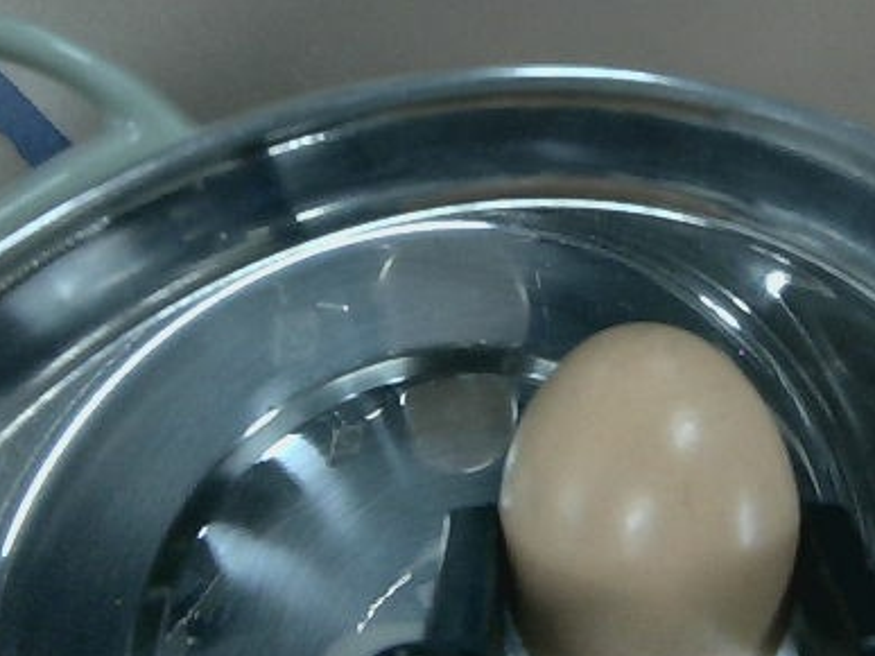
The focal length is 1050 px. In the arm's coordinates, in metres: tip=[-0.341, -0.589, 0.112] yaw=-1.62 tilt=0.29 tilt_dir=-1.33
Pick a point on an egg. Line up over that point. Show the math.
Egg: pixel (652, 498)
Where the gripper would land: (645, 573)
Offset right in the picture ≈ -0.005 m
Offset up in the picture ≈ 0.017 m
Picture right, in the arm's axes = (cos(yaw), sin(yaw)) = (cos(-1.62), sin(-1.62)) = (-0.049, -0.999)
Picture up, in the arm's axes = (-sin(yaw), cos(yaw)) = (0.999, -0.049)
Move = offset right × picture right + offset up × picture up = -0.005 × (-0.049, -0.999) + 0.017 × (0.999, -0.049) = (0.017, 0.004) m
New position = tip + move = (-0.341, -0.589) + (0.017, 0.004) = (-0.324, -0.585) m
Length of the move = √(0.017² + 0.004²) = 0.017 m
Lined up before the move (within 0.02 m)? 0.017 < 0.02, so yes
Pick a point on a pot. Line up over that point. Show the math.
Pot: pixel (163, 426)
Where the gripper would land: (645, 573)
Offset right in the picture ≈ -0.075 m
Offset up in the picture ≈ 0.014 m
Picture right, in the arm's axes = (cos(yaw), sin(yaw)) = (cos(-1.62), sin(-1.62)) = (-0.049, -0.999)
Picture up, in the arm's axes = (-sin(yaw), cos(yaw)) = (0.999, -0.049)
Move = offset right × picture right + offset up × picture up = -0.075 × (-0.049, -0.999) + 0.014 × (0.999, -0.049) = (0.018, 0.074) m
New position = tip + move = (-0.341, -0.589) + (0.018, 0.074) = (-0.323, -0.515) m
Length of the move = √(0.018² + 0.074²) = 0.076 m
Lined up before the move (within 0.02 m)? 0.076 ≥ 0.02, so no
